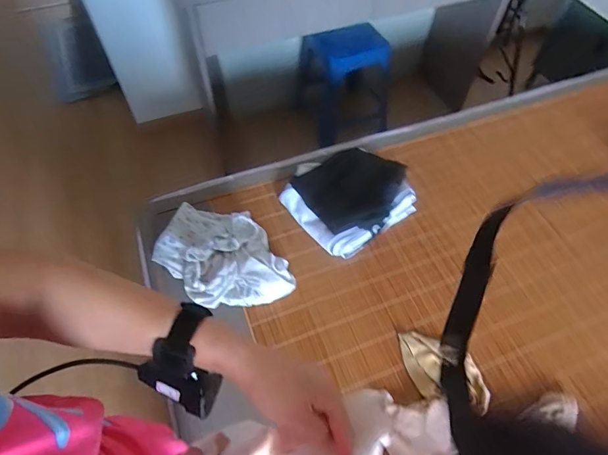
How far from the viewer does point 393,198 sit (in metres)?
0.910

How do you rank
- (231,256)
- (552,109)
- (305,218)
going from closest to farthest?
(231,256) < (305,218) < (552,109)

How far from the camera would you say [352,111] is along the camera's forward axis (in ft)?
6.200

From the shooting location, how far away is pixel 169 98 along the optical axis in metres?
1.824

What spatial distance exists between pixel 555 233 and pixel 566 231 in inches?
1.09

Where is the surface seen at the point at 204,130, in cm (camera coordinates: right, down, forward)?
(-48.2, -47.3, 196.1)

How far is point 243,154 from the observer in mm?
2018

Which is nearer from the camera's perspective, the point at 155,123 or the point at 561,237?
the point at 561,237

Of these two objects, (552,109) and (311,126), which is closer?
(552,109)

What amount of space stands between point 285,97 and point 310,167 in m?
1.017

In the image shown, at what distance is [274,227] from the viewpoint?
3.114 feet

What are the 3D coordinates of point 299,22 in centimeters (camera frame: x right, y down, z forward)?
(-1.4, -65.7, 129.0)

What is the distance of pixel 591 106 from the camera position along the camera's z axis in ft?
3.868

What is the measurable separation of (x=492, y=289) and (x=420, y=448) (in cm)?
35.6

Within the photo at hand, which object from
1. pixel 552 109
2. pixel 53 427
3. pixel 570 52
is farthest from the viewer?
pixel 570 52

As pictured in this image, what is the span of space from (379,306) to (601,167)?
739 mm

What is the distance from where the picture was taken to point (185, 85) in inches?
68.19

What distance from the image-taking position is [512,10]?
185.3cm

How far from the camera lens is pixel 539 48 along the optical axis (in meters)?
1.898

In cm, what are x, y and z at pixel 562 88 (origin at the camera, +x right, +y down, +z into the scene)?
(78.7, -42.4, 122.7)

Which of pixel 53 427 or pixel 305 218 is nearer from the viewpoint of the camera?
pixel 53 427

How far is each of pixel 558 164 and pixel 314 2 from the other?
2.803 ft

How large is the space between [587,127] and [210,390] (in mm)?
1241
